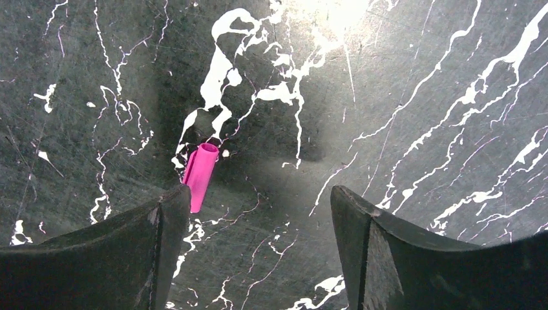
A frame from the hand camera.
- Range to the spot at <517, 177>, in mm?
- approx. 190 millimeters
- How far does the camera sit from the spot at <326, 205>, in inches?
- approx. 7.3 inches
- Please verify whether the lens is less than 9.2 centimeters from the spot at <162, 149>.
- no
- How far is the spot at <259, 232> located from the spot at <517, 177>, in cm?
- approx. 18.1 centimeters
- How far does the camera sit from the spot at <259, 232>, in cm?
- approx. 19.1 centimeters
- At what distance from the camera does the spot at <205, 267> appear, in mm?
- approx. 203 millimeters
